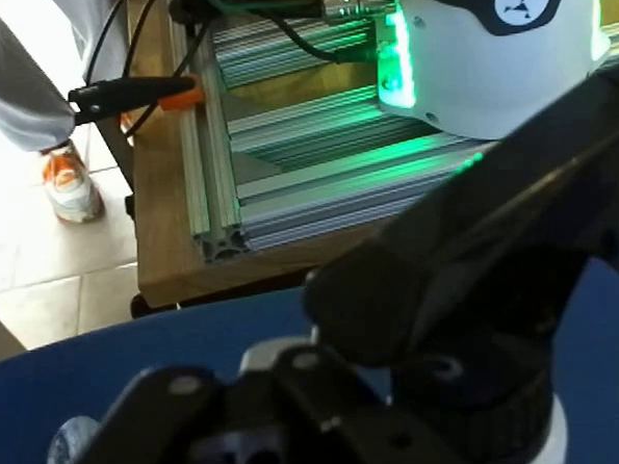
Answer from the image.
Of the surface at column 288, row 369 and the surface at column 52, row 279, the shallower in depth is the surface at column 288, row 369.
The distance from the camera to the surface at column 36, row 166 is 2.1 m.
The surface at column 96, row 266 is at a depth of 1.8 m.
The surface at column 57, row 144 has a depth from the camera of 1.9 m.
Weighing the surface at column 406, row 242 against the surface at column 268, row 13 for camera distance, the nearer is the surface at column 406, row 242.
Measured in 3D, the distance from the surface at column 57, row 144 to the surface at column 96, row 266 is 0.3 m.
